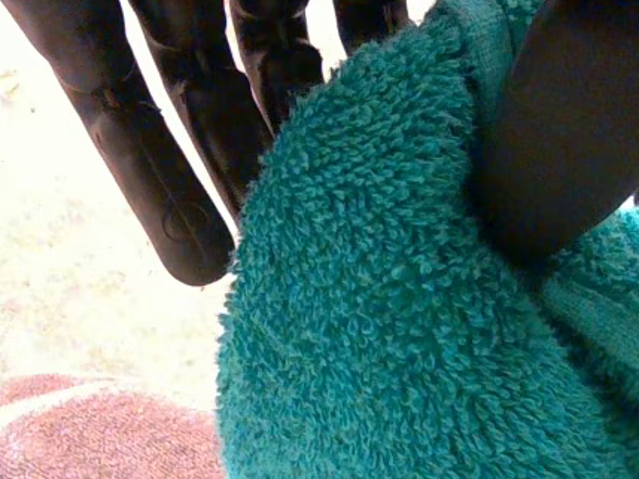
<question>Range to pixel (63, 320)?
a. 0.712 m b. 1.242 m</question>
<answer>a</answer>
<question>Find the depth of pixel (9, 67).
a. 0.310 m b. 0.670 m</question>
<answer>b</answer>
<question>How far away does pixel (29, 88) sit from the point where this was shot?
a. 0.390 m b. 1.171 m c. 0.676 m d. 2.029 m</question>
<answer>c</answer>
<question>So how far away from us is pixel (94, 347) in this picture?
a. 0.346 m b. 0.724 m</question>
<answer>b</answer>
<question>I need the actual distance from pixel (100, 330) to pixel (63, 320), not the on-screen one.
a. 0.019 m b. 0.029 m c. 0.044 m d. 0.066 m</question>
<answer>c</answer>
